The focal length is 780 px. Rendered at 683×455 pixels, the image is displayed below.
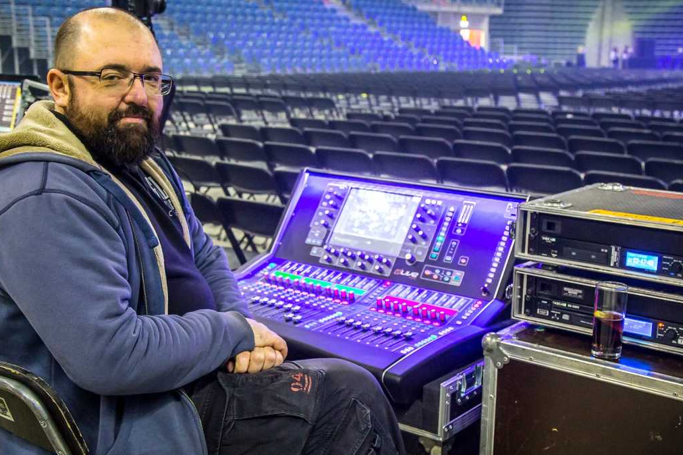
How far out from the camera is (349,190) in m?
2.49

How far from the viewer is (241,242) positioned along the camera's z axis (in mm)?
5748

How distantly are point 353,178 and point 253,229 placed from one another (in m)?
1.78

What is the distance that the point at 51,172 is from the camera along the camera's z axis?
4.65 feet

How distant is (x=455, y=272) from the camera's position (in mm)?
2184

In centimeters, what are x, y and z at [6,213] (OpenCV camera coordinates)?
(-59, -2, 137)

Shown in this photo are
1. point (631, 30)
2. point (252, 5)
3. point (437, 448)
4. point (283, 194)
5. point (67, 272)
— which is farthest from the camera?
point (631, 30)

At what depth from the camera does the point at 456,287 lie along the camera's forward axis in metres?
2.17

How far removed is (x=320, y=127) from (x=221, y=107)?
161cm

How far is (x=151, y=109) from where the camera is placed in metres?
1.64

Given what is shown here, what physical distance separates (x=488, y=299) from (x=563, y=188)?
312 centimetres

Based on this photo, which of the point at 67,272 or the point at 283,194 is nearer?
the point at 67,272

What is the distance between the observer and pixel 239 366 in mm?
1607

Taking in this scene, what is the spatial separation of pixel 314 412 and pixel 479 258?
2.56 ft

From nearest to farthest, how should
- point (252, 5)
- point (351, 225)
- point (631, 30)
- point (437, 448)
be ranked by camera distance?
1. point (437, 448)
2. point (351, 225)
3. point (252, 5)
4. point (631, 30)

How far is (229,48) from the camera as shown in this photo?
16399mm

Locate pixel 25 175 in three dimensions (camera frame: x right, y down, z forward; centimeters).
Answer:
(-57, -9, 141)

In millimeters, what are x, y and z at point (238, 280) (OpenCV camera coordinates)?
(-328, 169, 2484)

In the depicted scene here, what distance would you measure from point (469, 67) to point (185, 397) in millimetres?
24160

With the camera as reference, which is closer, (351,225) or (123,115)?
(123,115)

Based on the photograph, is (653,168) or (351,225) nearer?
(351,225)

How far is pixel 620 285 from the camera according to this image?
1.78 meters

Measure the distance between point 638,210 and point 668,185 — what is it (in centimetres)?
279
